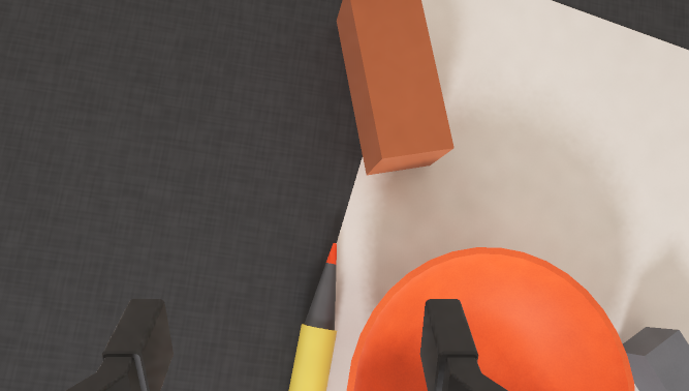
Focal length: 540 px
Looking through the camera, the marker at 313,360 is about 247 millimeters away.
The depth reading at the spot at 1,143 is 259 millimeters.
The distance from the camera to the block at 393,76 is 257 millimeters.
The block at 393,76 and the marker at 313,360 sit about 137 millimeters from each other.
